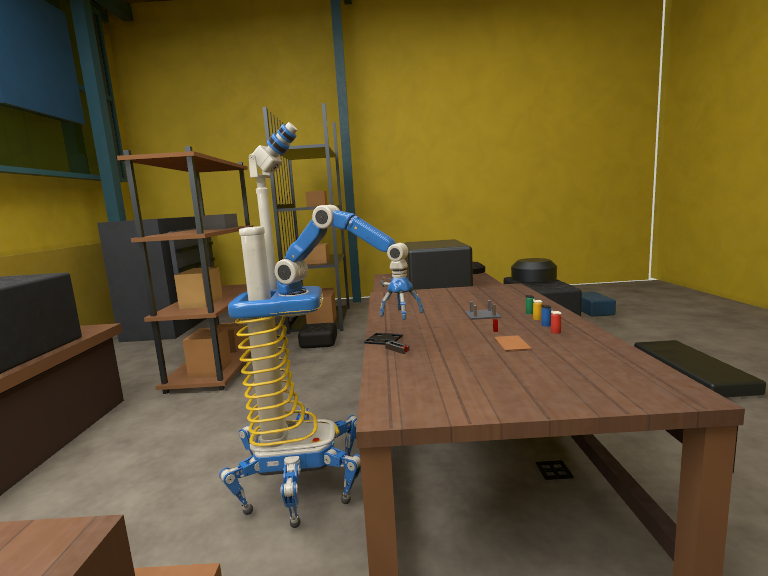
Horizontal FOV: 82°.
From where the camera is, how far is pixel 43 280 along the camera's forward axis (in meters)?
2.673

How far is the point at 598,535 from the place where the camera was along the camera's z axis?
5.864 ft

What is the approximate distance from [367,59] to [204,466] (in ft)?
18.187

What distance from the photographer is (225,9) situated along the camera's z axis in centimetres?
593.4

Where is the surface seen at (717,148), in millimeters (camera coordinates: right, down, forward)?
(4027, -1684, 5335)

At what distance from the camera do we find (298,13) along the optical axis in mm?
5952

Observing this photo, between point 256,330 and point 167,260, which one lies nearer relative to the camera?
point 256,330

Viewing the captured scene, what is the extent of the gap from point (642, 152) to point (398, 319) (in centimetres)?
574.0

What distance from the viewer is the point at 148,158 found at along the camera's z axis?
3124mm

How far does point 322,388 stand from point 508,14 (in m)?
5.598

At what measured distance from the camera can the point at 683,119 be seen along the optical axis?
589.1cm

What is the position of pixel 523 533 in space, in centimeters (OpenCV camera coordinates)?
(57.5, 101.2, 182.2)

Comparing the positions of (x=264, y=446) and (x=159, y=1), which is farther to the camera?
(x=159, y=1)

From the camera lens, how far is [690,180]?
5829 millimetres

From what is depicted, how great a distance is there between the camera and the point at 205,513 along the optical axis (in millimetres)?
2062

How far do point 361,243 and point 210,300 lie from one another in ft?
11.236

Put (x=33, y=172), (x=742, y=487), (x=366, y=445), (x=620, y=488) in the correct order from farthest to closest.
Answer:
1. (x=33, y=172)
2. (x=742, y=487)
3. (x=620, y=488)
4. (x=366, y=445)

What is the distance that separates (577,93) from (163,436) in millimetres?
6453

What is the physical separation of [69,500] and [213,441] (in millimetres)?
736

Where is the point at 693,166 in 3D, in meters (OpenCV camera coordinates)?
(4.033, -1.583, 5.758)

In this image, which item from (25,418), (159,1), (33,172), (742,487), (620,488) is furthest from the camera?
(159,1)

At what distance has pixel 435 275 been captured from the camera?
341.7 centimetres

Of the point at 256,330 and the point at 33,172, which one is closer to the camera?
the point at 256,330
